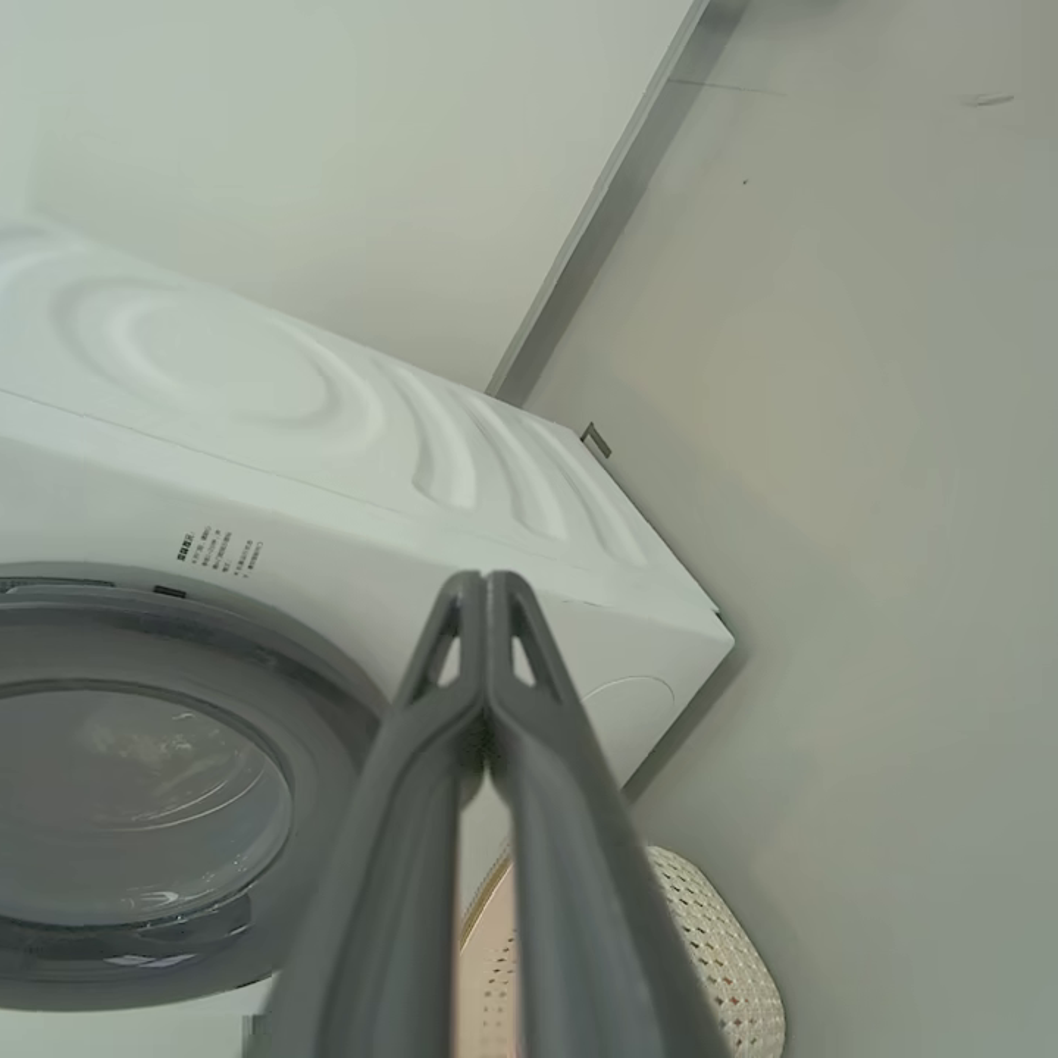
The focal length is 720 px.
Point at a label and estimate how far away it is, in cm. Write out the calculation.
Location: (215, 548)
Edge pixels: (182, 539), (257, 561)
Size in the image = sqrt((257 - 182)^2 + (561 - 539)^2) = 78 px
Real size ≈ 4.7 cm
Depth = focal length * real size / size in the image = 720 * 4.7 / 78 = 43.4 cm
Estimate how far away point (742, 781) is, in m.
0.62
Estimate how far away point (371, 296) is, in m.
1.02
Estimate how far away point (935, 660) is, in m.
0.51
